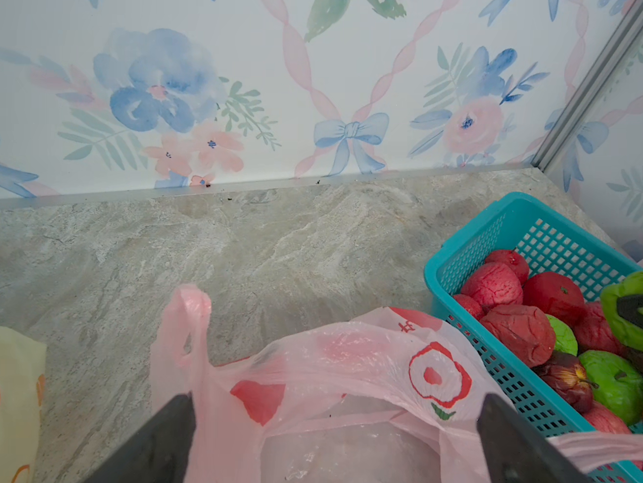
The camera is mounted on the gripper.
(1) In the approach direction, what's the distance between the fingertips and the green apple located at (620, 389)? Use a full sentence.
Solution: Looking down the gripper's axis, the fingertips are behind the green apple located at (620, 389) by 17.0 centimetres.
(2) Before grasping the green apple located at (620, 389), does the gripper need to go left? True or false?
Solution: False.
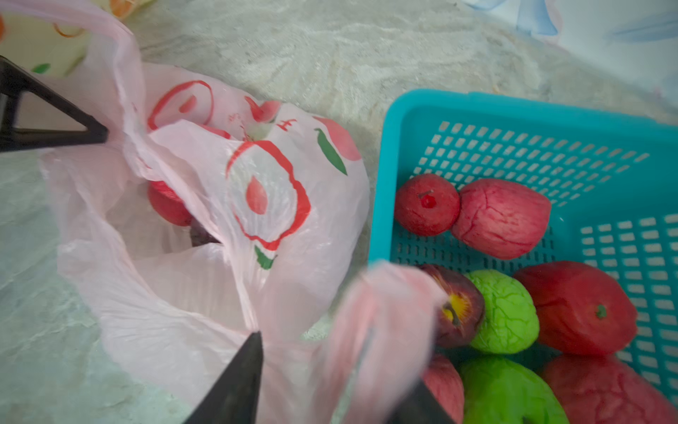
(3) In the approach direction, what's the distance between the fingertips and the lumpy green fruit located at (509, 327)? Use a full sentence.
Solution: Looking down the gripper's axis, the fingertips are behind the lumpy green fruit located at (509, 327) by 6.7 centimetres.
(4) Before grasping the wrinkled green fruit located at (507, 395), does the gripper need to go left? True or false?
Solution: False.
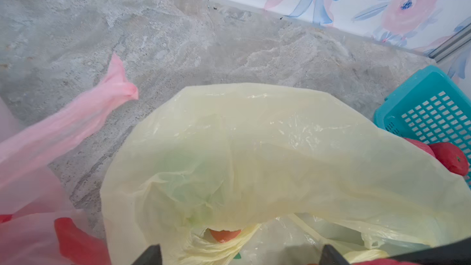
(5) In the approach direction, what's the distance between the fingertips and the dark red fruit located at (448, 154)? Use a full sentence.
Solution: Looking down the gripper's axis, the fingertips are behind the dark red fruit located at (448, 154) by 23.9 centimetres.
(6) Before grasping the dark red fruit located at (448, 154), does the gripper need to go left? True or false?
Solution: False.
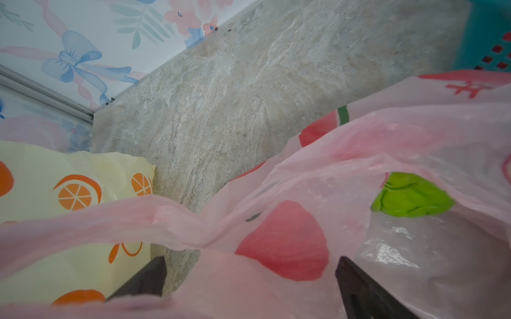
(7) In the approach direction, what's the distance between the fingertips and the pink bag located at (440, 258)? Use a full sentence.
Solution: Looking down the gripper's axis, the fingertips are behind the pink bag by 4.4 centimetres.
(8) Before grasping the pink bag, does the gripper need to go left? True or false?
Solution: False.
